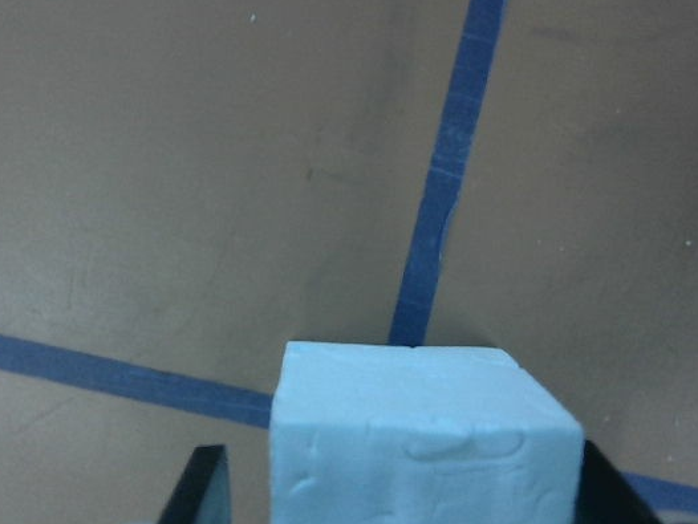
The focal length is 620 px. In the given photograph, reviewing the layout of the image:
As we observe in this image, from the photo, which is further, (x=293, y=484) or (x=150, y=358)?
(x=150, y=358)

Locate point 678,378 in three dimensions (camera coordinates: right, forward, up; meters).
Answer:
(0.094, 0.178, -0.033)

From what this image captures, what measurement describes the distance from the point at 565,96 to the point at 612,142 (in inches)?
0.72

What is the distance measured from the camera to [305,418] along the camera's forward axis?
0.384 feet

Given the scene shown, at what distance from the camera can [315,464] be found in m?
0.12

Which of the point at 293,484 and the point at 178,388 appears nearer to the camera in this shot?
the point at 293,484

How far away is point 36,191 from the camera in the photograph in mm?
168

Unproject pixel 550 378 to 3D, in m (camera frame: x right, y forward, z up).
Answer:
(0.057, 0.177, -0.033)

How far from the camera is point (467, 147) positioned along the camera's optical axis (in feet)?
0.55

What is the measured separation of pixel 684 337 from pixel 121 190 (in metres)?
0.16

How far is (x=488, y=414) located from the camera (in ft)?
0.40

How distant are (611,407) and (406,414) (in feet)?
0.29

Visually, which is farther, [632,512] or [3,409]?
[3,409]

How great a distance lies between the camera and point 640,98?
0.551ft

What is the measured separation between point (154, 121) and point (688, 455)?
0.586 feet

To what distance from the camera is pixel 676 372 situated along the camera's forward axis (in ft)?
0.58

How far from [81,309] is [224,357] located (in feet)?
0.14

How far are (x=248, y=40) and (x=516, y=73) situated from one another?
0.240ft

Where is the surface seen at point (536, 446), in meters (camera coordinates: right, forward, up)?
(0.035, 0.117, -0.034)

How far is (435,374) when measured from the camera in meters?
0.14

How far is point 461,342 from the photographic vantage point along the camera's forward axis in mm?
175
